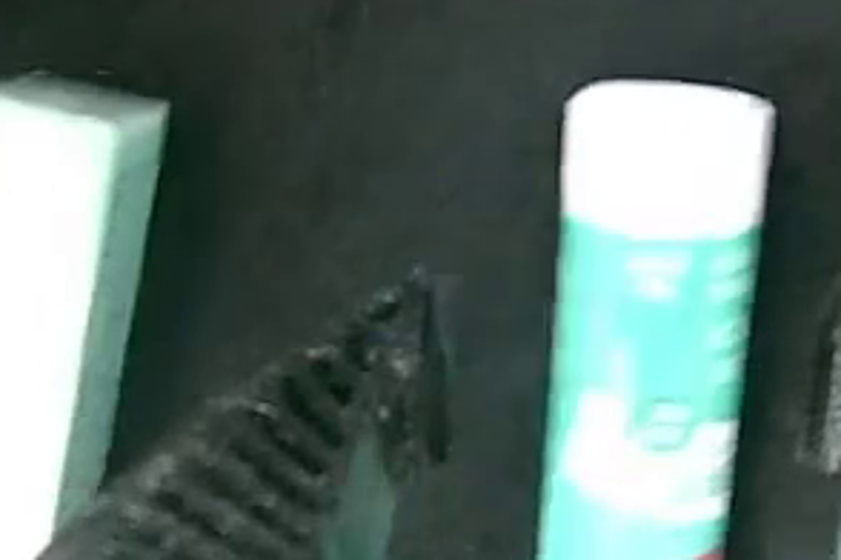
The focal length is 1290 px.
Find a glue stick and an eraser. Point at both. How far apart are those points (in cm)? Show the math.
Glue stick: pixel (645, 450), depth ≈ 13.2 cm
Eraser: pixel (35, 338), depth ≈ 14.1 cm
Offset in the image plane ≈ 6.6 cm
Depth offset = 14.1 - 13.2 = 0.9 cm
Straight-line distance = √(offset in the image plane² + depth offset²) = √(6.6² + 0.9²) = 6.7 cm
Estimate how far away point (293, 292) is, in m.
0.150
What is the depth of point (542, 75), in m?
0.143
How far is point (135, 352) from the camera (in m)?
0.153
